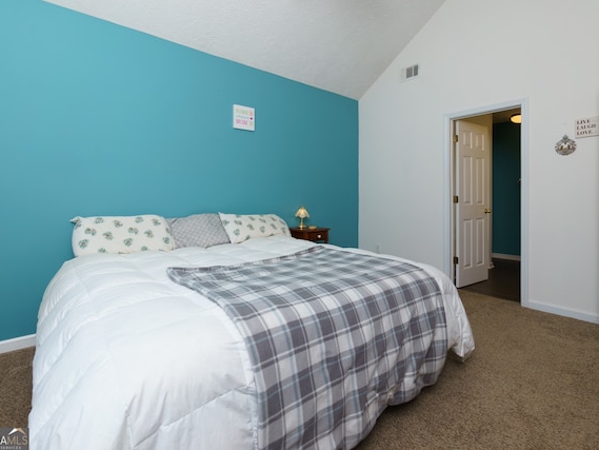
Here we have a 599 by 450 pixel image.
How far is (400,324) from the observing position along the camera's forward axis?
1545mm

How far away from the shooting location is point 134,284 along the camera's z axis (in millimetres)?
1447

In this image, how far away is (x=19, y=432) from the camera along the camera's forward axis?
1.05m

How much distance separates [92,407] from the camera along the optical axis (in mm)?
778

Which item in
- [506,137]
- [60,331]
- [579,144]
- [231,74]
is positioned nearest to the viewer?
[60,331]

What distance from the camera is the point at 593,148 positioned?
2.67 meters

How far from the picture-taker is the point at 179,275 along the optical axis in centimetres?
161

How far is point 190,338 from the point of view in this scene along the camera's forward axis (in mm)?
965

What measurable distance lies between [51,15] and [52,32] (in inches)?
4.6

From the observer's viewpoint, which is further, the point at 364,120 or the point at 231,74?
the point at 364,120

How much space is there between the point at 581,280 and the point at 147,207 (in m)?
3.77

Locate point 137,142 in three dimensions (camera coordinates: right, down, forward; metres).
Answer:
(-1.38, -0.70, 2.79)

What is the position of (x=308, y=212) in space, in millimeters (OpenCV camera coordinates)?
(115, -157, 4074)

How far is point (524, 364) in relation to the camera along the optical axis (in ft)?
6.77

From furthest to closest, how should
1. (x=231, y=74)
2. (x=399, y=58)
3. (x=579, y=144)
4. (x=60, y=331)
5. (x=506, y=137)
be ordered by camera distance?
(x=506, y=137)
(x=399, y=58)
(x=231, y=74)
(x=579, y=144)
(x=60, y=331)

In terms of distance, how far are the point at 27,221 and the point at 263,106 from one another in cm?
234

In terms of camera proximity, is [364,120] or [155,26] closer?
[155,26]

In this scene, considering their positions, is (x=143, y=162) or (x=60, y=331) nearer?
(x=60, y=331)

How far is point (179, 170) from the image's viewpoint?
303 centimetres

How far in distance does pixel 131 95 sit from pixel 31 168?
93cm

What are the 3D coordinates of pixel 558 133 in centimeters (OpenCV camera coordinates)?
(224, -79, 286)

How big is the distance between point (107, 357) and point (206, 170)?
8.27 feet

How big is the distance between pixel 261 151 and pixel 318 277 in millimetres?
2319
